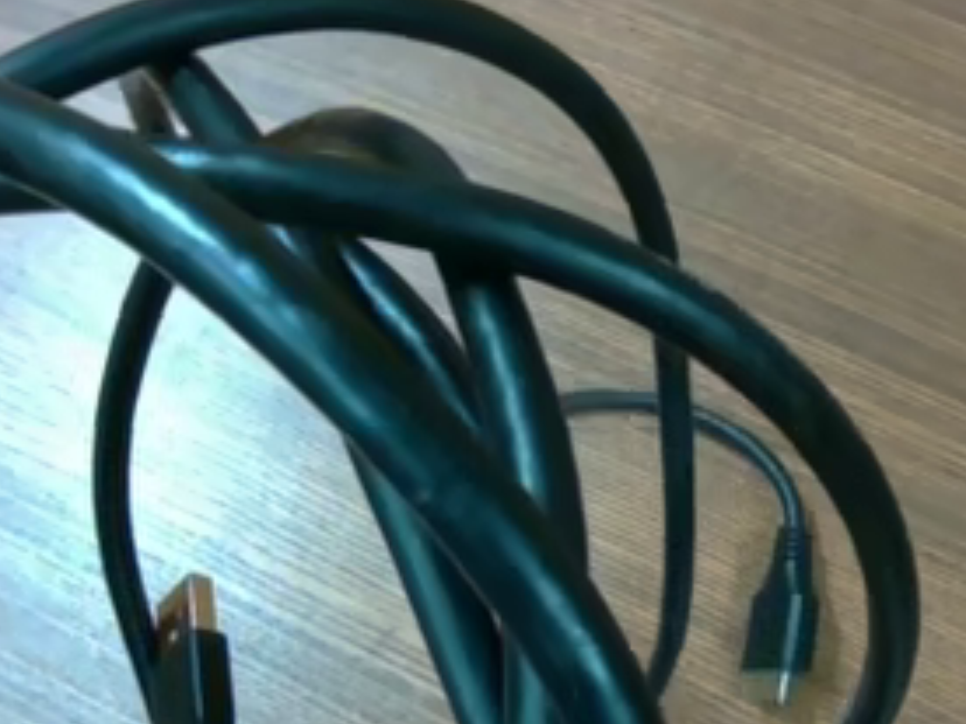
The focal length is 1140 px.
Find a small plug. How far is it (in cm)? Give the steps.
Location: (782, 617)
Endpoints: (773, 689), (798, 530)
Size in pixels = sqrt((798 - 773)**2 + (689 - 530)**2) = 161 px
Actual size ~ 4.6 cm
Distance = focal length * actual size / size in pixels = 1140 * 4.6 / 161 = 32.6 cm
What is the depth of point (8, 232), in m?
0.377
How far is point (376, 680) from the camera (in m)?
0.327
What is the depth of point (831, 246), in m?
0.370
